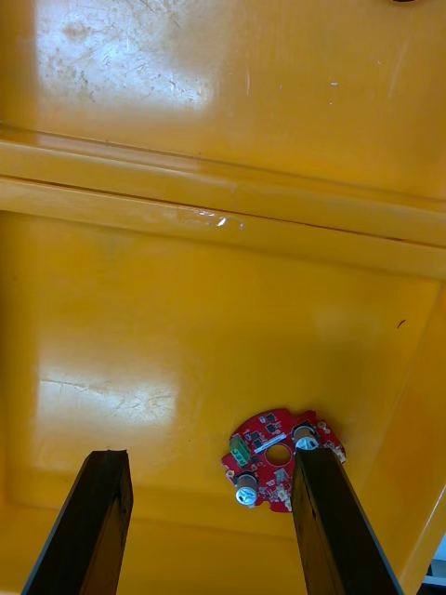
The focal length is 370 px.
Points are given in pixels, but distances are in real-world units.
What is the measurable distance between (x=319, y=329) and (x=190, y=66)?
0.18m

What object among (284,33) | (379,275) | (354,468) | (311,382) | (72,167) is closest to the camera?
(72,167)

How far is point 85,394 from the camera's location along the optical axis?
0.28m

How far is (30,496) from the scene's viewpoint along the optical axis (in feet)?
1.03

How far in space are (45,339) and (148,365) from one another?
7.7 cm

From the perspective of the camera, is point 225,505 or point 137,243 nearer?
point 137,243

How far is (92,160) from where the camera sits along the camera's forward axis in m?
0.16

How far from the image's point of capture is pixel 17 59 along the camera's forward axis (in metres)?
0.20

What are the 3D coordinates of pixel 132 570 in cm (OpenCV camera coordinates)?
(-6.7, 23.2, 29.7)

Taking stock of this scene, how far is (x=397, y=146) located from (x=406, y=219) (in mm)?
76

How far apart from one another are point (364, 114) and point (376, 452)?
9.84 inches

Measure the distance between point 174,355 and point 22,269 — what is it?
119 millimetres

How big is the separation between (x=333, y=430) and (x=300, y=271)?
0.14 meters

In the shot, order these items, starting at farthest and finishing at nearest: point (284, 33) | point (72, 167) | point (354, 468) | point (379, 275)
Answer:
point (354, 468), point (379, 275), point (284, 33), point (72, 167)

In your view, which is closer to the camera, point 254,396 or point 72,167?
point 72,167

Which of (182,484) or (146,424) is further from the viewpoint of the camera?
(182,484)

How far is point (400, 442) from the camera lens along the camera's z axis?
0.27m

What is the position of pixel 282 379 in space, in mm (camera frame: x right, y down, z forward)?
(50, 68, 270)

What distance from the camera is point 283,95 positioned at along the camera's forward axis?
208mm

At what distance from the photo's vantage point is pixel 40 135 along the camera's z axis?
0.708 ft

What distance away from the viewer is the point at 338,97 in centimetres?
20.8

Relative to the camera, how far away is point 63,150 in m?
0.16

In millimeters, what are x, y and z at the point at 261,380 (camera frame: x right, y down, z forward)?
(35, 68, 271)
